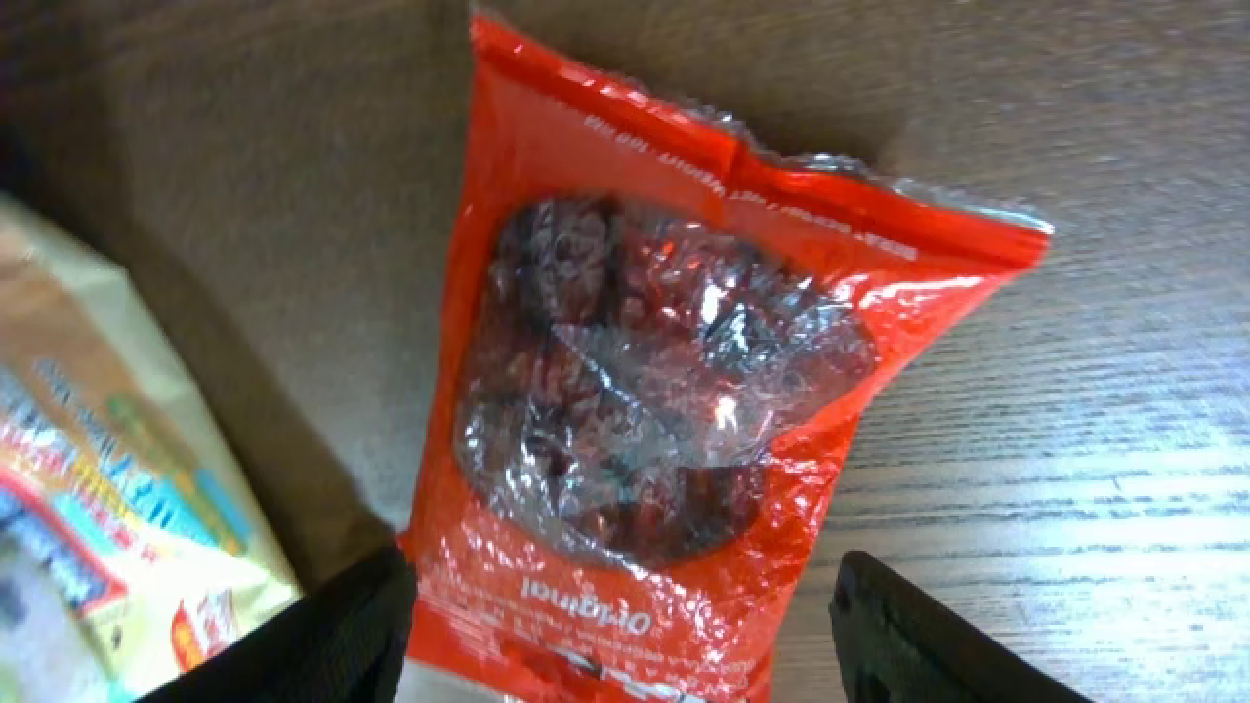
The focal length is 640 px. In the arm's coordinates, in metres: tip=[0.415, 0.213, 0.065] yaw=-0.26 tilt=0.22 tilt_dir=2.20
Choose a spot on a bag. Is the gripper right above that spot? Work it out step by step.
Bag: at (706, 284)
Where the gripper would land: (650, 466)
Offset right in the picture ≈ 0.009 m
Offset up in the picture ≈ 0.039 m
Picture right, in the arm's axes = (cos(yaw), sin(yaw)) = (cos(-0.26), sin(-0.26)) = (0.966, -0.257)
Picture up, in the arm's axes = (-sin(yaw), cos(yaw)) = (0.257, 0.966)
Move = offset right × picture right + offset up × picture up = 0.009 × (0.966, -0.257) + 0.039 × (0.257, 0.966) = (0.019, 0.035) m
New position = tip + move = (0.415, 0.213) + (0.019, 0.035) = (0.434, 0.248) m
Length of the move = √(0.019² + 0.035²) = 0.040 m
Lined up (within 0.02 m)? 0.040 ≥ 0.02, so no
